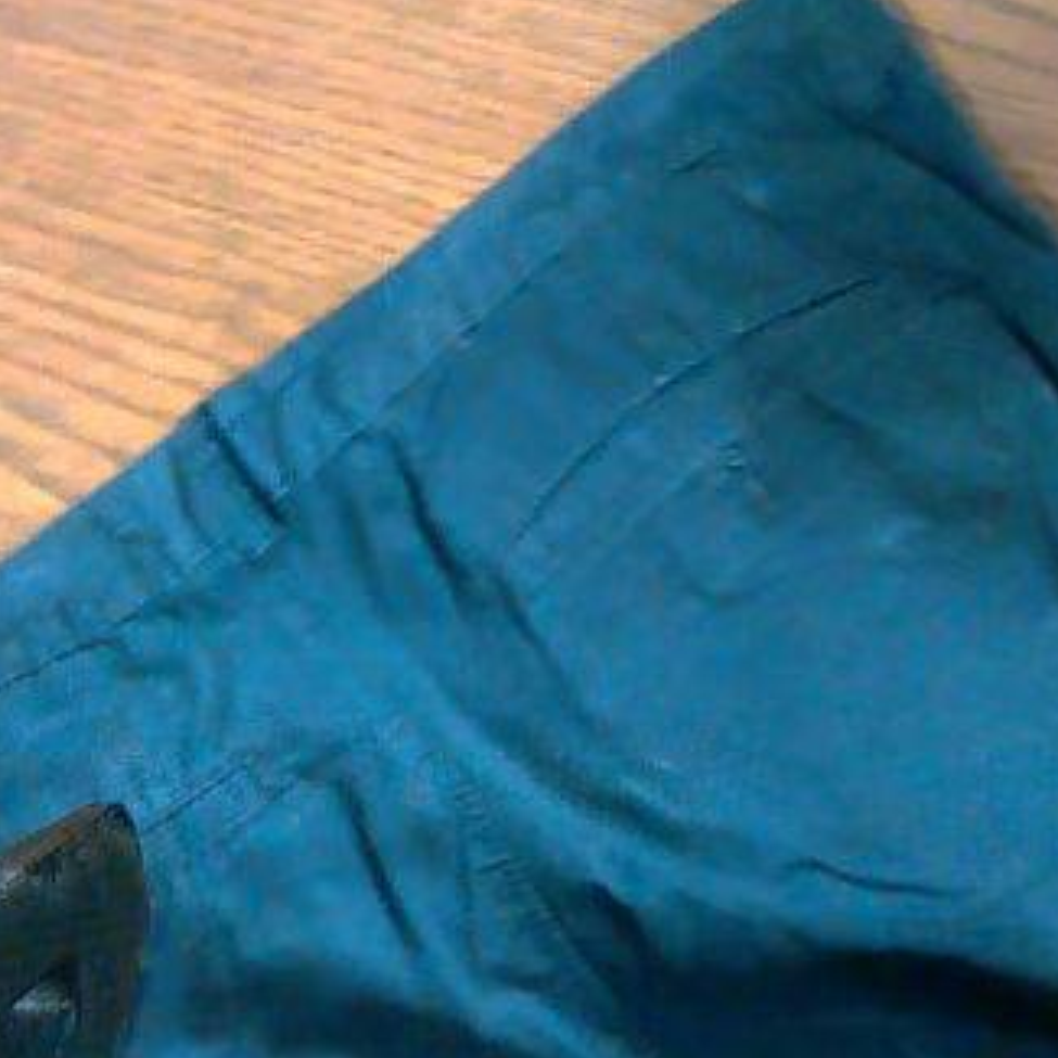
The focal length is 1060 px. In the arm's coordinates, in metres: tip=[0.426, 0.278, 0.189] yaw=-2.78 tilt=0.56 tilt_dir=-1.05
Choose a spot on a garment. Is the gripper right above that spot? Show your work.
Garment: pixel (639, 665)
Spot straight below the gripper: (726, 730)
Error right in the picture ≈ -0.022 m
Error up in the picture ≈ 0.015 m
Picture right, in the arm's axes = (cos(yaw), sin(yaw)) = (cos(-2.78), sin(-2.78)) = (-0.935, -0.354)
Picture up, in the arm's axes = (-sin(yaw), cos(yaw)) = (0.354, -0.935)
Move = error right × picture right + error up × picture up = -0.022 × (-0.935, -0.354) + 0.015 × (0.354, -0.935) = (0.026, -0.006) m
New position = tip + move = (0.426, 0.278) + (0.026, -0.006) = (0.452, 0.272) m
Distance to move = √(0.026² + (-0.006)²) = 0.027 m
Lined up (within 0.02 m)? 0.027 ≥ 0.02, so no
